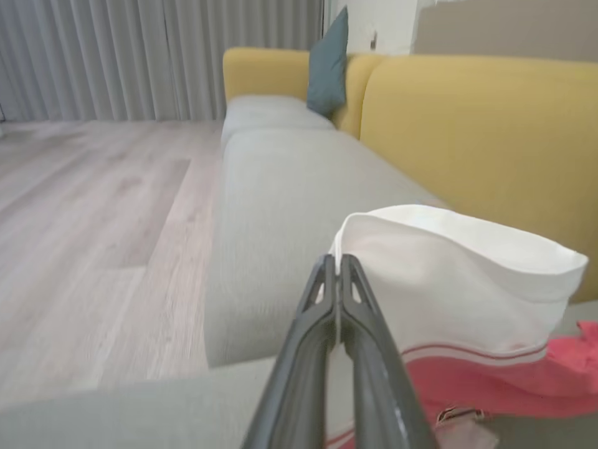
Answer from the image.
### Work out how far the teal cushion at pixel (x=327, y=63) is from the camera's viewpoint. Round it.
158 centimeters

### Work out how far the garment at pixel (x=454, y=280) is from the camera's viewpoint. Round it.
13 centimeters

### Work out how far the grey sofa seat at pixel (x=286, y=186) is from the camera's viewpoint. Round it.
74 centimeters

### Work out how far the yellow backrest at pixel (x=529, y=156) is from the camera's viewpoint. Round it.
53 centimeters

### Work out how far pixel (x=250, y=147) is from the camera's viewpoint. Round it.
107 centimeters

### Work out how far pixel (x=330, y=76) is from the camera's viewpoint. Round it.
156 centimeters

